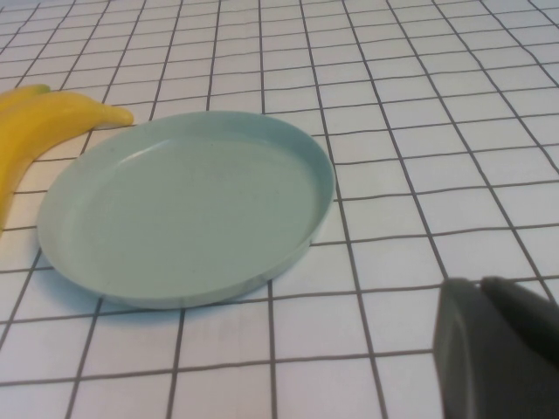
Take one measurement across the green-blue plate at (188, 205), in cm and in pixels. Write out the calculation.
Physical size ≈ 18.6 cm
Edges: (37, 231), (334, 189)
Size in pixels = √((334 - 37)² + (231 - 189)²) = 300 px
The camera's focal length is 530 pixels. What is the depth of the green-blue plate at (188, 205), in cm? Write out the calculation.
Distance from the camera = focal length · physical size / size in pixels = 530 · 18.6 / 300 = 32.9 cm
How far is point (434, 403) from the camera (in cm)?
24.3
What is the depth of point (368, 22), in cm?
56.0
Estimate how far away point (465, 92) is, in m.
0.441
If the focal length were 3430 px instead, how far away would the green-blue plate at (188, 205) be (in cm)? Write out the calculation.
Distance from the camera = focal length · physical size / size in pixels = 3430 · 18.6 / 300 = 212.7 cm
